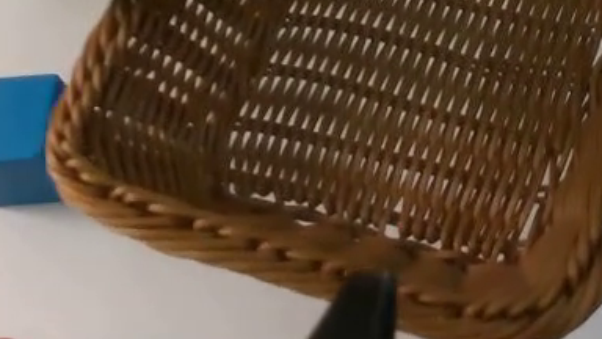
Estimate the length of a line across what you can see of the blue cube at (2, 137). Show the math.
Physical size ≈ 7.0 cm
Endpoints: (0, 206), (5, 78)
Size in the image = √((5 − 0)² + (206 − 78)²) = 128 px
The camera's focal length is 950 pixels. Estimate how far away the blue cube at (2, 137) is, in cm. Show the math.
Distance from the camera = focal length × physical size ÷ size in the image = 950 × 7.0 ÷ 128 = 52.0 cm
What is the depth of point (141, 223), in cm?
28.6
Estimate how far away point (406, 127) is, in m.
0.376
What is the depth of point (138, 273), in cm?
48.8
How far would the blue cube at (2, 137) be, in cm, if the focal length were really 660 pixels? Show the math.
Distance from the camera = focal length × physical size ÷ size in the image = 660 × 7.0 ÷ 128 = 36.1 cm
